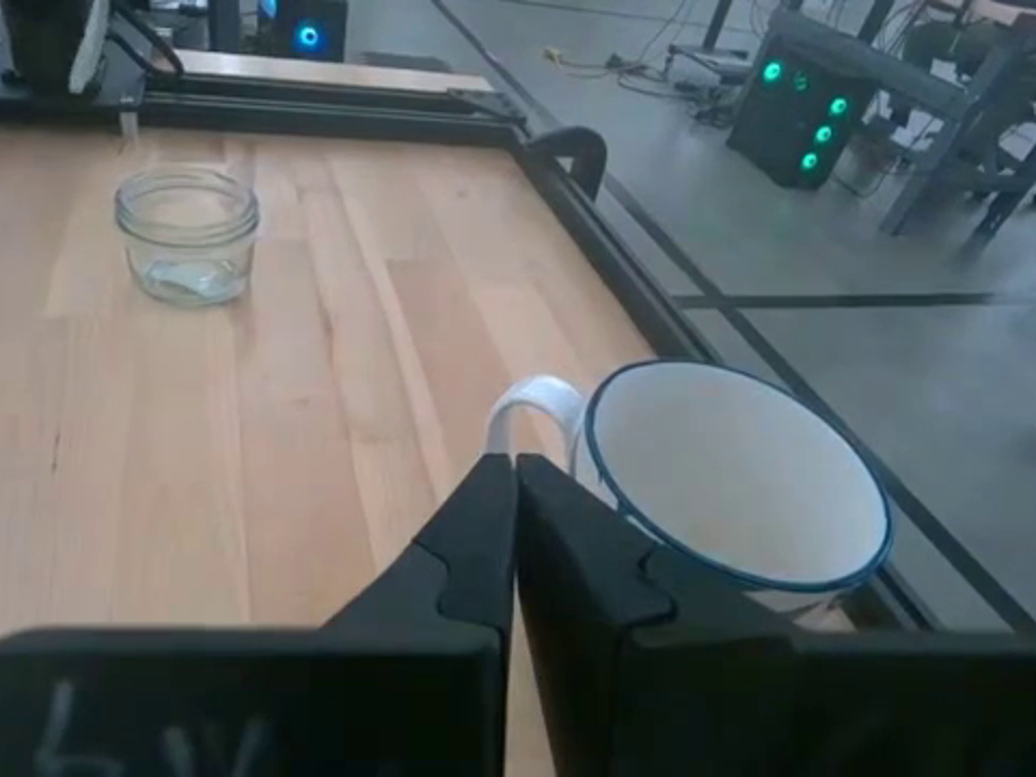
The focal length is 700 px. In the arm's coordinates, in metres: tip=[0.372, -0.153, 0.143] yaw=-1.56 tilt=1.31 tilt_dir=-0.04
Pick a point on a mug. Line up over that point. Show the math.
Mug: pixel (717, 465)
Where the gripper would land: below the picture
Error right in the picture ≈ 0.081 m
Error up in the picture ≈ 0.081 m
Picture right, in the arm's axes = (cos(yaw), sin(yaw)) = (cos(-1.56), sin(-1.56)) = (0.011, -1.000)
Picture up, in the arm's axes = (-sin(yaw), cos(yaw)) = (1.000, 0.011)
Move = error right × picture right + error up × picture up = 0.081 × (0.011, -1.000) + 0.081 × (1.000, 0.011) = (0.082, -0.080) m
New position = tip + move = (0.372, -0.153) + (0.082, -0.080) = (0.454, -0.233) m
Length of the move = √(0.082² + (-0.080)²) = 0.115 m
Lined up already (within 0.02 m)? 0.115 ≥ 0.02, so no
